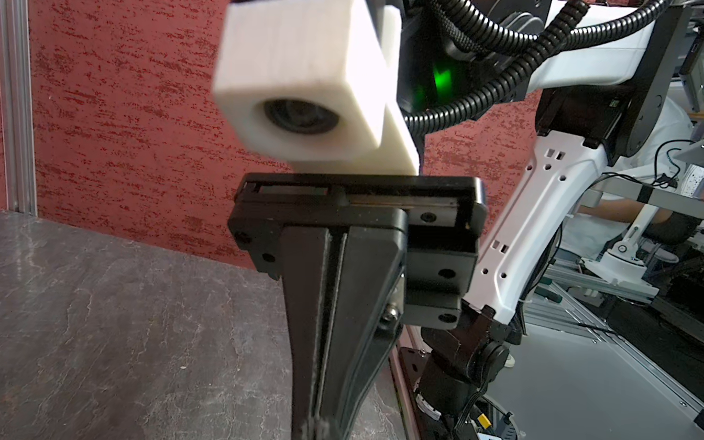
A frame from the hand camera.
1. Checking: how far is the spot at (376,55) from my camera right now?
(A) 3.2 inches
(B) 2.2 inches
A
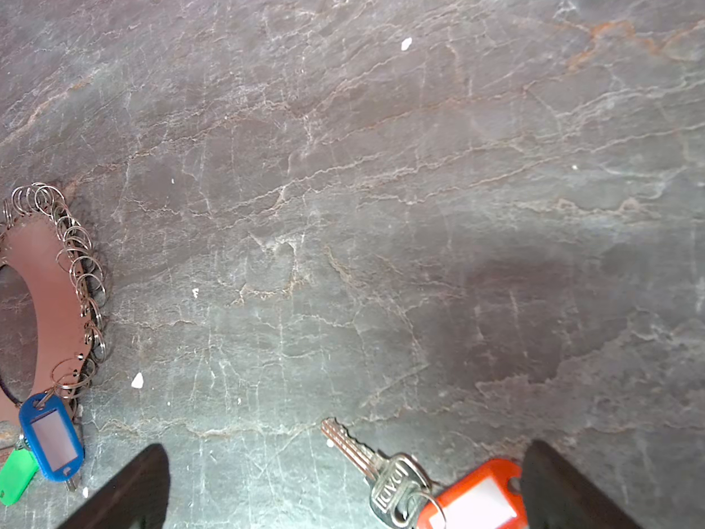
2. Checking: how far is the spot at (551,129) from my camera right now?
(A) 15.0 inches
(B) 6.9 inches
B
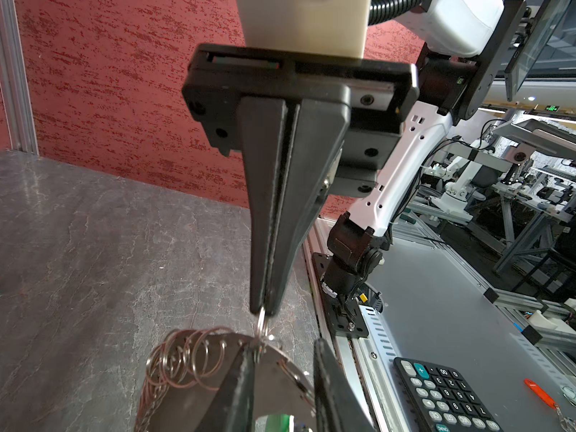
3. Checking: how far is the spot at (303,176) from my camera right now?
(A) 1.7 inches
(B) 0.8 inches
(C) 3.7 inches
C
